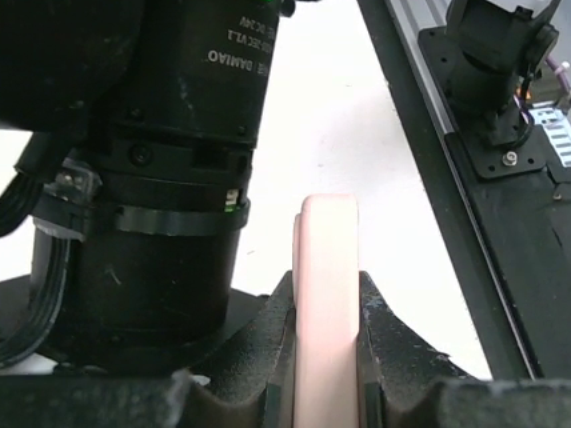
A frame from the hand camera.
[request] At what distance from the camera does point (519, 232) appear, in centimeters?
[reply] 44.7 centimeters.
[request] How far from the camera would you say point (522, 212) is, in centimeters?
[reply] 45.6 centimeters.
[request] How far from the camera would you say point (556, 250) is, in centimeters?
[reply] 43.7 centimeters.
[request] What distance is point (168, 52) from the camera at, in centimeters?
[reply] 12.3 centimeters.
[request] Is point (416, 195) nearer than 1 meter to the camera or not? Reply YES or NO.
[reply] YES.
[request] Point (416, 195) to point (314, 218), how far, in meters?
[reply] 0.389 meters.
